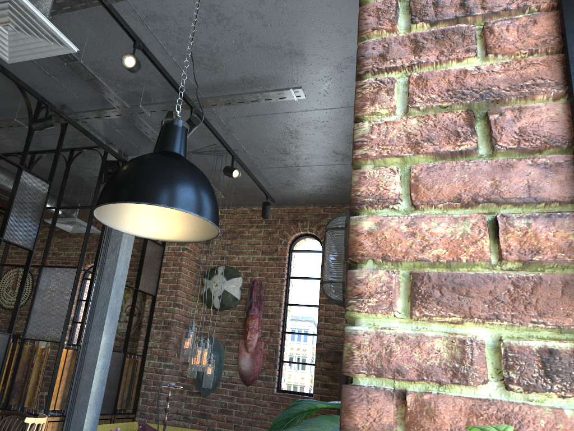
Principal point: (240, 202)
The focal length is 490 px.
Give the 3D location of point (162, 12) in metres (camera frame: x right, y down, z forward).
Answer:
(-0.47, -1.15, 2.99)

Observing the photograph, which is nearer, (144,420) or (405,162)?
(405,162)

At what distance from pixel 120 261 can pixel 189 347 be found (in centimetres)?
121

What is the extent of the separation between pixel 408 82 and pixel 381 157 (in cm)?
11

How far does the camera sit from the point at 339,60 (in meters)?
3.23

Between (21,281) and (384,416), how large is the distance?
3.93 meters

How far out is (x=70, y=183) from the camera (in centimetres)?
612

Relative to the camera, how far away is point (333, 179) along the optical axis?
199 inches

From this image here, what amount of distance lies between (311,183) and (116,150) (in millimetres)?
2046

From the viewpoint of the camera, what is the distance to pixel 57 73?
3772 millimetres

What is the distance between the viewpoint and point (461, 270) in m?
0.55

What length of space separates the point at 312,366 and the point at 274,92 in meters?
3.18

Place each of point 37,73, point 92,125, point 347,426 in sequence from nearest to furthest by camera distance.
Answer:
point 347,426 → point 37,73 → point 92,125

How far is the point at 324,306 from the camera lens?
5351 mm

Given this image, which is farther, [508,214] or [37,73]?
[37,73]

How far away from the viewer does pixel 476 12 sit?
2.11ft

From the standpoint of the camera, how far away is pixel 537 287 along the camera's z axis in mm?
509

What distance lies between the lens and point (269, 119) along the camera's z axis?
4.05m

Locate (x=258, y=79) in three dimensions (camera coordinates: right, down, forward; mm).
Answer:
(131, -881, 3532)

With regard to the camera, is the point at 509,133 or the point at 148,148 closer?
the point at 509,133

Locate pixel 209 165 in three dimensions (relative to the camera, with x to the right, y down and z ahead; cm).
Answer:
(-31, -38, 508)

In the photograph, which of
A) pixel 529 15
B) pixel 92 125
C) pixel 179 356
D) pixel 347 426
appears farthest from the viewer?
pixel 179 356

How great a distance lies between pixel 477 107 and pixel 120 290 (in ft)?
14.6
